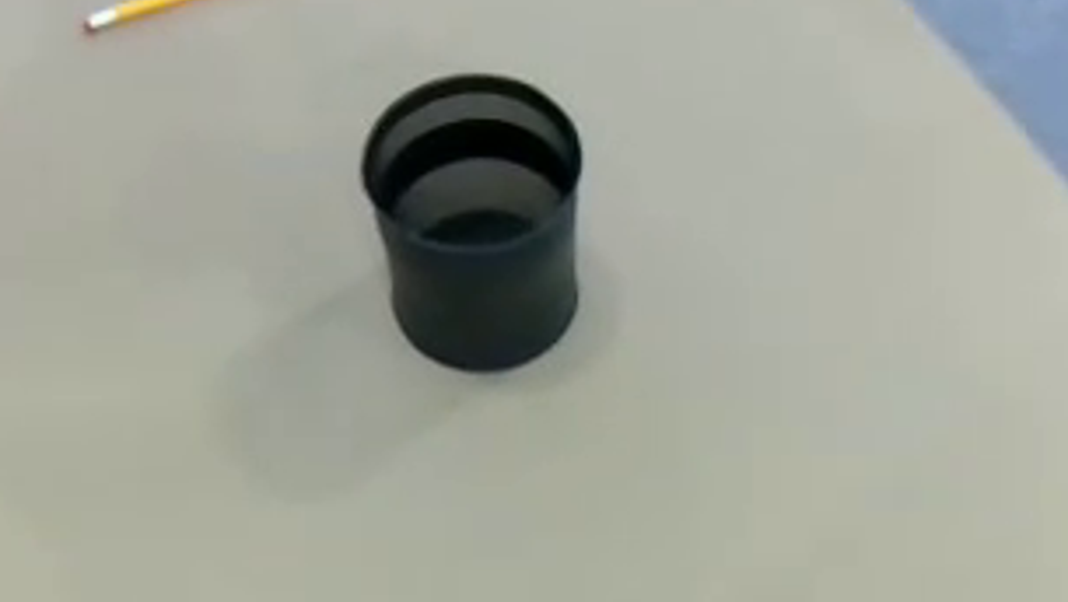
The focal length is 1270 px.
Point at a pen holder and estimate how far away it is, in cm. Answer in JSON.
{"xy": [474, 155], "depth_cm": 51.8}
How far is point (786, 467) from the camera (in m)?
0.510
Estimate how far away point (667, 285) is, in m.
0.546
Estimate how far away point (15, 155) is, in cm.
61.1
